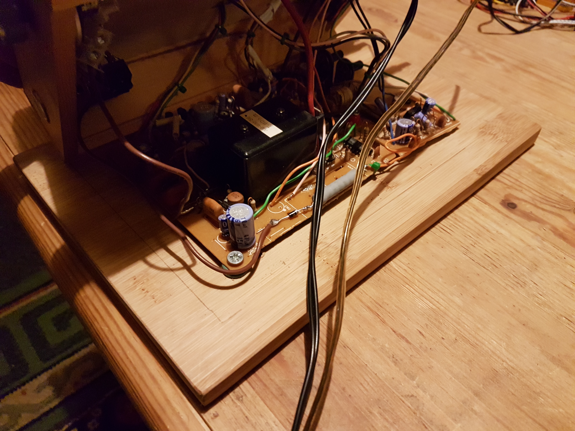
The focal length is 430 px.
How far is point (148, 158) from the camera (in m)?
0.191
